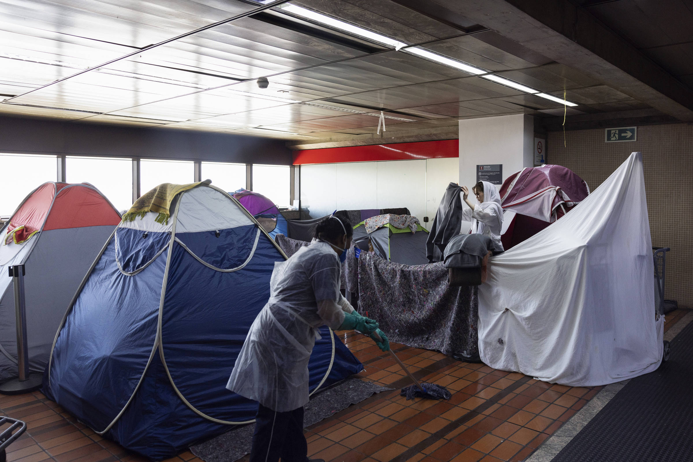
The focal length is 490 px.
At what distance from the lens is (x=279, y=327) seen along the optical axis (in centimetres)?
225

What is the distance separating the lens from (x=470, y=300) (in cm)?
417

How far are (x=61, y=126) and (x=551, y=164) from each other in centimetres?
733

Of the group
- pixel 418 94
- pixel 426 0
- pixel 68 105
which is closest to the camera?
pixel 426 0

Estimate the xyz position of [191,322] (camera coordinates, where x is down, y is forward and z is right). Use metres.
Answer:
(0.58, 3.06, -0.97)

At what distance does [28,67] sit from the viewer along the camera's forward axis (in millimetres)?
4113

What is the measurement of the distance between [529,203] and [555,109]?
1.76m

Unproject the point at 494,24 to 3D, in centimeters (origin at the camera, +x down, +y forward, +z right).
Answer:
(-114, 270, 82)

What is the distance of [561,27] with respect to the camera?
2867 millimetres

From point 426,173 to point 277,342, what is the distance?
6.55 m

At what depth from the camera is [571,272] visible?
11.6ft

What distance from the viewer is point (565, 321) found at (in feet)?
11.6

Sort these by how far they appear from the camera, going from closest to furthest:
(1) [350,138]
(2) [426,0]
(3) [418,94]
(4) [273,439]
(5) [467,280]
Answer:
(4) [273,439] → (2) [426,0] → (5) [467,280] → (3) [418,94] → (1) [350,138]

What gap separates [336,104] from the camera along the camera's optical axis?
581 centimetres

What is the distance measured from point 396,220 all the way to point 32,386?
12.9ft

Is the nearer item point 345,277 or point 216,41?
point 216,41

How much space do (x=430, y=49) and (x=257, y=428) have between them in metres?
2.80

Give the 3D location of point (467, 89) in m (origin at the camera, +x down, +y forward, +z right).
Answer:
(-1.43, 4.93, 1.22)

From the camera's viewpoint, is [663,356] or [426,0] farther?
[663,356]

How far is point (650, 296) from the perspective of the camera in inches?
152

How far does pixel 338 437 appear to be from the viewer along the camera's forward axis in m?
2.91

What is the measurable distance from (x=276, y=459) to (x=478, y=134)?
5.54 m

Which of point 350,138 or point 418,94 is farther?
point 350,138
